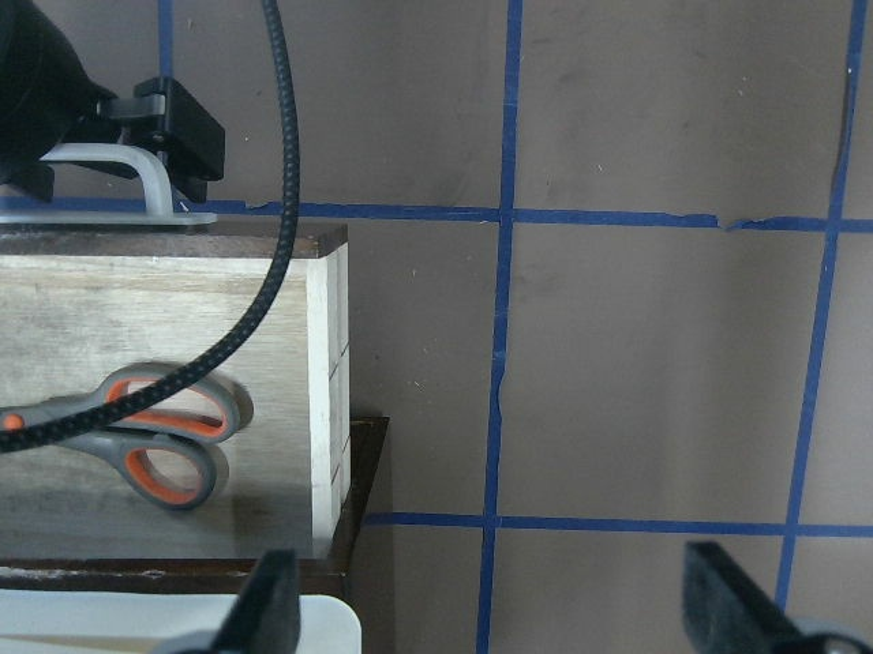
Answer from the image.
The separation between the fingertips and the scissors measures 26.1 cm.
